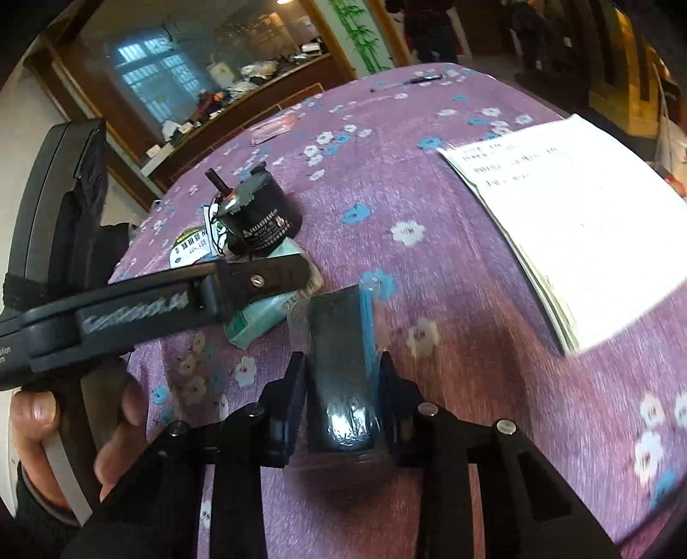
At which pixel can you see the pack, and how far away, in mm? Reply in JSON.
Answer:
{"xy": [261, 311], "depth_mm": 154}

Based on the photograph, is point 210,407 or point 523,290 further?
point 210,407

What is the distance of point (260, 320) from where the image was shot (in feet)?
0.511

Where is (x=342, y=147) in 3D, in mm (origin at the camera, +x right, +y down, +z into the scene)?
(2, -168, 280)

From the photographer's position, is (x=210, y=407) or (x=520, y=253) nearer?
(x=520, y=253)

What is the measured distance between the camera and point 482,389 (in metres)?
0.095

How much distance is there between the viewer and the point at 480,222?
5.63 inches

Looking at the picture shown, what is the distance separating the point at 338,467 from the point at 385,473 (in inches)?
0.90

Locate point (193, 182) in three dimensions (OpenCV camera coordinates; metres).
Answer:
(-0.361, -0.265, 0.539)

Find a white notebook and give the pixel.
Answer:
(580, 219)

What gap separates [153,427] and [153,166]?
1.460 m

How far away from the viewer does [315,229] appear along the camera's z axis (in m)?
0.206

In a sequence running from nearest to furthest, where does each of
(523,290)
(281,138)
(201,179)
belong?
(523,290) → (281,138) → (201,179)

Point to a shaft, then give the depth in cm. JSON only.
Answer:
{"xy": [218, 182], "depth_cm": 18.2}

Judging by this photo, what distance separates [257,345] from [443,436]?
0.132m

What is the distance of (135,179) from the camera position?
121.2 centimetres

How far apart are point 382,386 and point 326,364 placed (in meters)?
0.027

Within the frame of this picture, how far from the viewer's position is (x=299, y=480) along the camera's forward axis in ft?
0.343

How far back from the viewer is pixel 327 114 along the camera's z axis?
39.5cm

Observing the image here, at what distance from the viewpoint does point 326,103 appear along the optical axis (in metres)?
0.443
